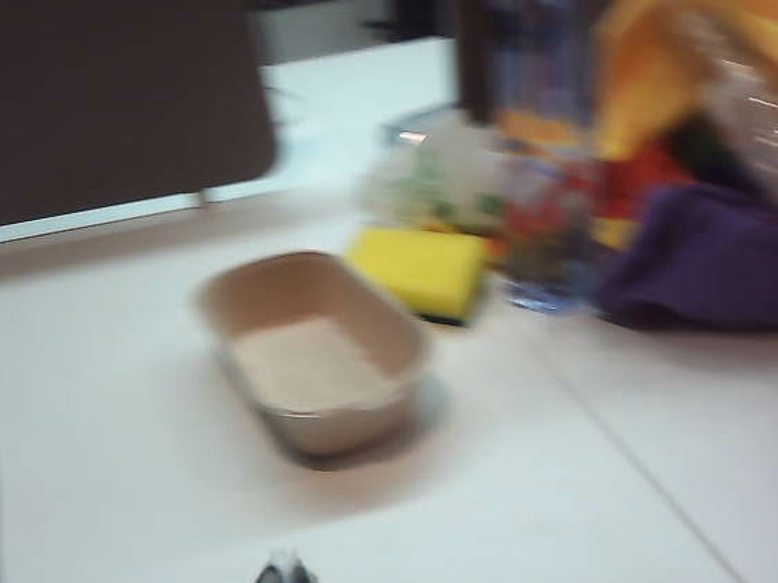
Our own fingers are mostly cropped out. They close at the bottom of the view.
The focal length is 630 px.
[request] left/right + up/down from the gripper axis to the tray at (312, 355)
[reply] left by 0.017 meters and down by 0.162 meters
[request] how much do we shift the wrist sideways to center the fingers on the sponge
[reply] right by 0.059 meters
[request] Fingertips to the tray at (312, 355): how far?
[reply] about 0.344 meters
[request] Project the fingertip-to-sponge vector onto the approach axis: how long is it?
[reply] about 0.351 meters
